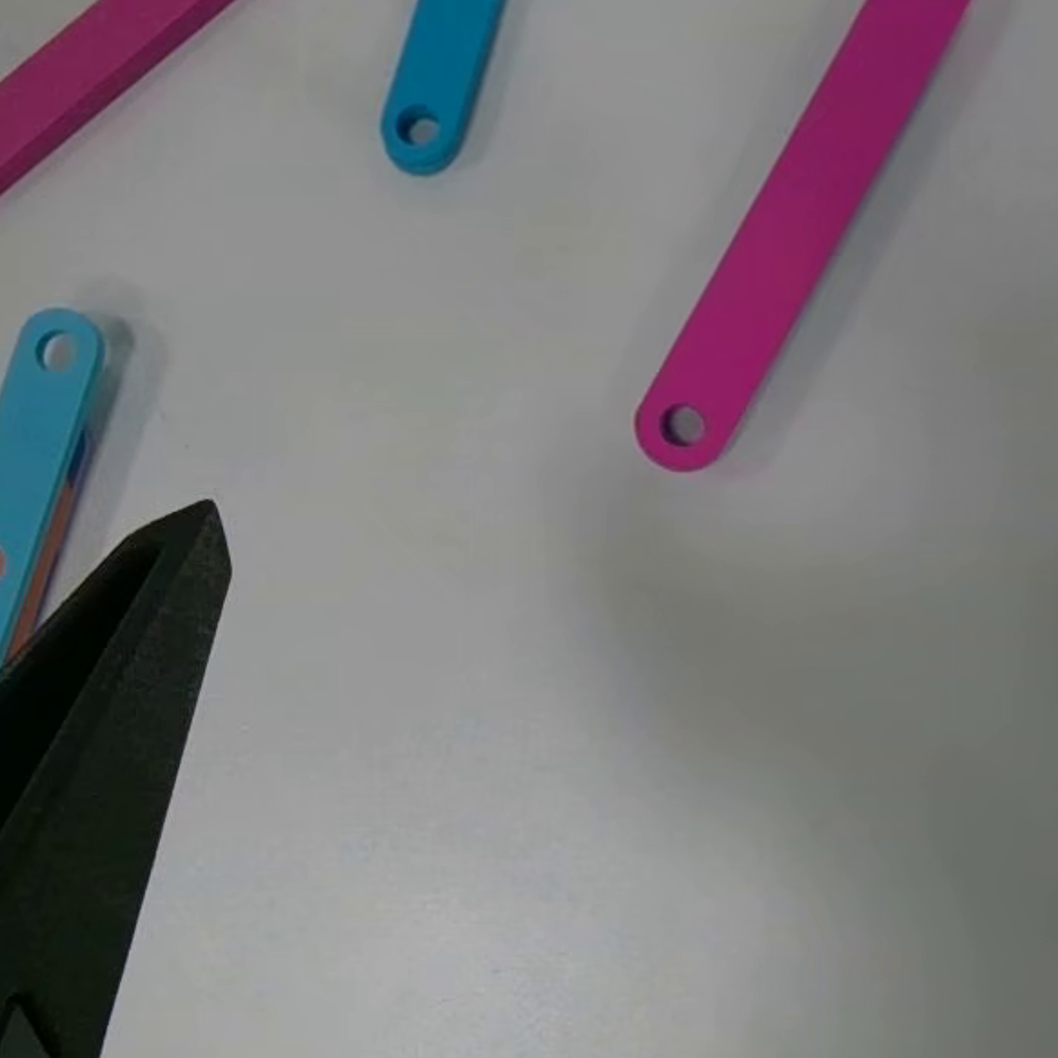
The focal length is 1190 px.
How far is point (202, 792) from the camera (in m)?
0.259
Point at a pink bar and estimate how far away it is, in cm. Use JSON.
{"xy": [906, 22], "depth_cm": 24.9}
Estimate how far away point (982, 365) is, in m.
0.251
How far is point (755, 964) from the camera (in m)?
0.240
